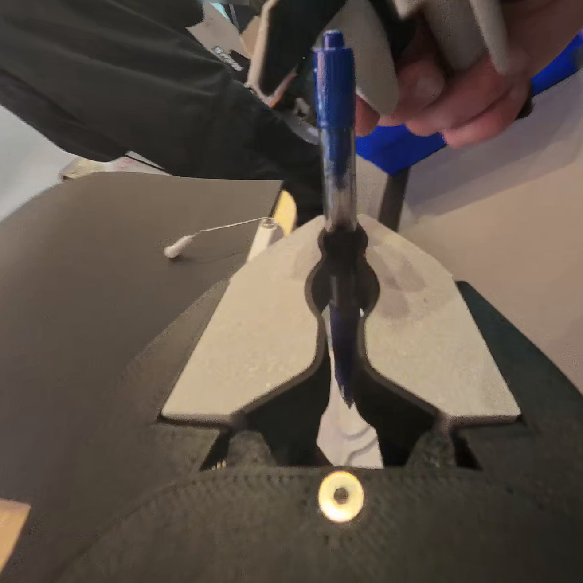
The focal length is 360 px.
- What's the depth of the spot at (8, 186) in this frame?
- Close to 397.1 cm.
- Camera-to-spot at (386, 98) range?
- Roughly 13.6 cm.
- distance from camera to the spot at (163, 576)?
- 4.9 cm or so.
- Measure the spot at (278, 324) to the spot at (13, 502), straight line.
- That's roughly 25.1 cm.
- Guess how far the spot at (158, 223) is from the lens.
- About 35.8 cm from the camera.
